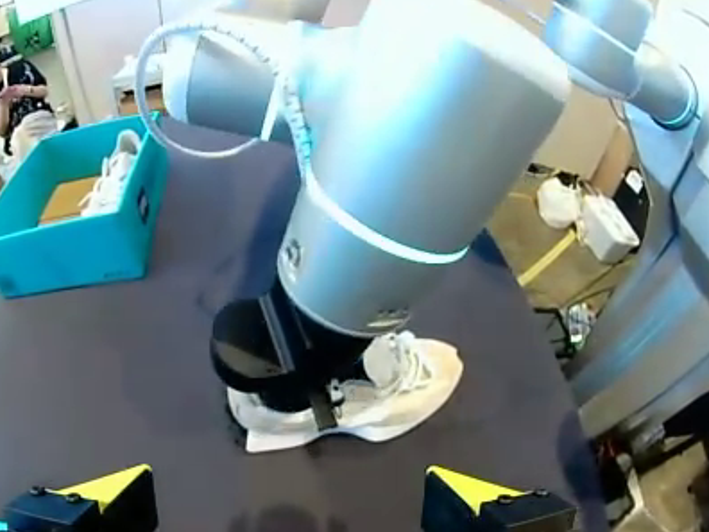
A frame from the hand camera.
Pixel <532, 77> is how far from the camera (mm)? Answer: Pixel <532, 77> sits about 116 millimeters away.
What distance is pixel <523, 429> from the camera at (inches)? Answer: Pixel <523, 429> sits about 18.0 inches away.
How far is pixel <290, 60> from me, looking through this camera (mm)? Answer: 177 millimeters or so.
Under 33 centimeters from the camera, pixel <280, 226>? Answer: No
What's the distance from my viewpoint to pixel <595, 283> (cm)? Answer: 197.6 centimeters.
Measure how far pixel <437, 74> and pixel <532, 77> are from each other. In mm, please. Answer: The distance is about 36 millimeters.
